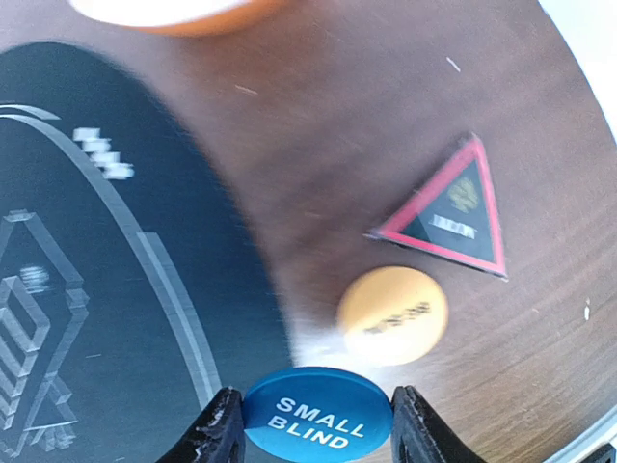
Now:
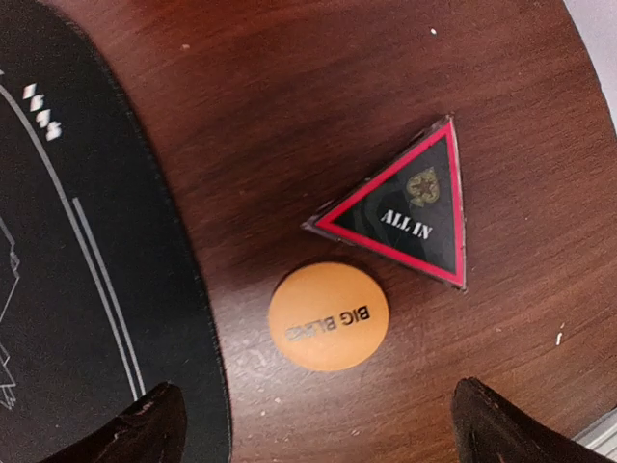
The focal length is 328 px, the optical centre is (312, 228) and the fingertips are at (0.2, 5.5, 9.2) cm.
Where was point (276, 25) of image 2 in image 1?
[326, 69]
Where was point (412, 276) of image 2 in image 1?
[461, 270]
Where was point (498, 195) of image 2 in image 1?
[522, 195]
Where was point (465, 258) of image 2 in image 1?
[502, 251]
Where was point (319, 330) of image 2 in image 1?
[386, 328]
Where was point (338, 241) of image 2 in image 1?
[398, 247]
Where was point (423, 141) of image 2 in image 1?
[459, 156]
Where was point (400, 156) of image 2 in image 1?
[441, 171]
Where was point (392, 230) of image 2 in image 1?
[443, 232]
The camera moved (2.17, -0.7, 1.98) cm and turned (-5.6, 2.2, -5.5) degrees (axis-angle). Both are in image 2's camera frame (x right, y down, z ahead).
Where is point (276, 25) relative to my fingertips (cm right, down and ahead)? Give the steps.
Match in image 1: (326, 69)
Lens distortion: too large to triangulate
Estimated depth ≈ 11.0 cm
Right of the camera ≈ -1.4 cm
Down from the camera ≈ -7.9 cm
Offset = (right, down, depth) - fingertips = (-1.4, -7.9, 11.0) - (0.2, 5.5, 9.2) = (-1.6, -13.4, 1.8) cm
Is that point where the fingertips would close? no
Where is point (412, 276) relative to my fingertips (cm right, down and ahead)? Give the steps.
Match in image 1: (461, 270)
Lens distortion: too large to triangulate
Estimated depth ≈ 12.6 cm
Right of the camera ≈ 4.0 cm
Down from the camera ≈ 1.9 cm
Offset = (right, down, depth) - fingertips = (4.0, 1.9, 12.6) - (0.2, 5.5, 9.2) = (3.8, -3.6, 3.4) cm
Is that point where the fingertips would close? no
